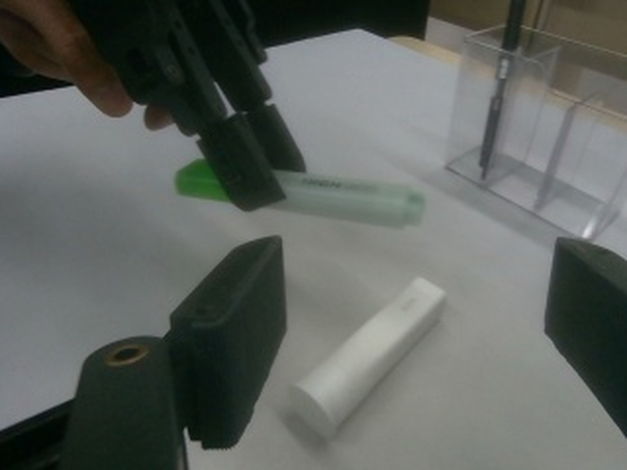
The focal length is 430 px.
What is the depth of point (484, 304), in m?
0.240
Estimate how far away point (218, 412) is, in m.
0.069
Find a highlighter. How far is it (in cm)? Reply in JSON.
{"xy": [365, 200], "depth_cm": 19.0}
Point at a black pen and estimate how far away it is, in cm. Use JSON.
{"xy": [486, 140], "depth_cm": 30.3}
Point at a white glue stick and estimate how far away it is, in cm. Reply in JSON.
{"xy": [334, 388], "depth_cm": 17.0}
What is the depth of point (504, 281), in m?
0.255
